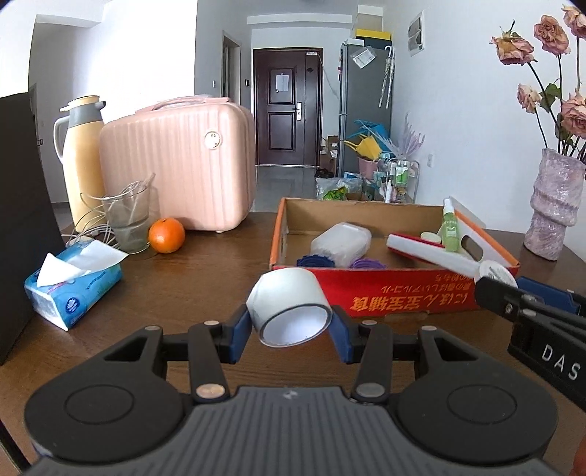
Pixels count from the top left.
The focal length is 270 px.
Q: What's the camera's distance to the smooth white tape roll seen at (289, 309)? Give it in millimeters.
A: 129 mm
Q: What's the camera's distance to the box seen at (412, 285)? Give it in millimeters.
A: 276 mm
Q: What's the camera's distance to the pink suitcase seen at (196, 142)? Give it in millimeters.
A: 407 mm
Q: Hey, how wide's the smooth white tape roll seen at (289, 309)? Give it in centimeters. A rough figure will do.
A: 4 cm
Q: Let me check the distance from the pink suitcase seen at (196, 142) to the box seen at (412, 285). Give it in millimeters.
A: 378 mm
